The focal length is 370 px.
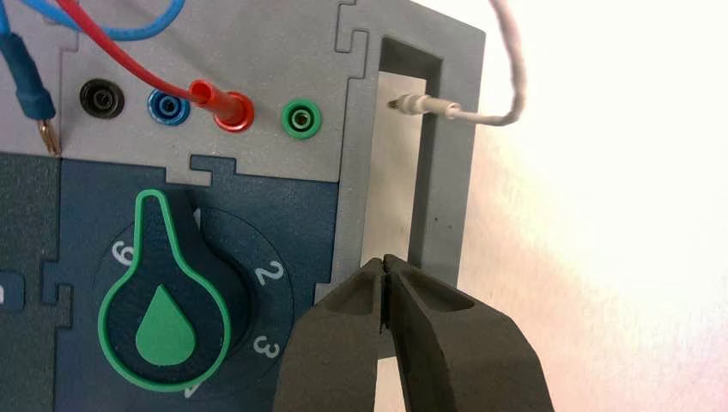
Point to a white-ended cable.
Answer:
(430, 105)

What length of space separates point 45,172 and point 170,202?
4.9 cm

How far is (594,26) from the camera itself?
0.207m

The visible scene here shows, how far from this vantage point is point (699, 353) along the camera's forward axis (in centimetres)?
22.7

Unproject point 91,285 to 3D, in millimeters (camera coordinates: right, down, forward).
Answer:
(-91, 28, 122)

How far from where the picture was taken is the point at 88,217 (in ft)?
0.394

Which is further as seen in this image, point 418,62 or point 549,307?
point 549,307

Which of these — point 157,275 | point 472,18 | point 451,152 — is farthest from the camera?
point 472,18

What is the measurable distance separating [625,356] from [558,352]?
4.3cm

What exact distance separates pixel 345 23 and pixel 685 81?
21.3cm

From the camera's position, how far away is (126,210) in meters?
0.121

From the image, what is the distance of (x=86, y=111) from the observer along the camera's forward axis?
0.115 meters

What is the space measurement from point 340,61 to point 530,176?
0.145 m

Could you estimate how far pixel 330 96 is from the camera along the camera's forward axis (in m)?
0.123

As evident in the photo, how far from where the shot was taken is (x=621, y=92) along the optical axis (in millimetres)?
211

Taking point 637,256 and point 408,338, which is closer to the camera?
point 408,338

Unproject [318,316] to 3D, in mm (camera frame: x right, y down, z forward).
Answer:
(-10, 26, 85)

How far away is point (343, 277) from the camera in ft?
0.409

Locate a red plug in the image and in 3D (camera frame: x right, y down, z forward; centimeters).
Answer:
(225, 106), at (-4.1, -2.9, 10.9)

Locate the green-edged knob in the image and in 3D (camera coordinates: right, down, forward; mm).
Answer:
(166, 330), at (-58, 37, 106)
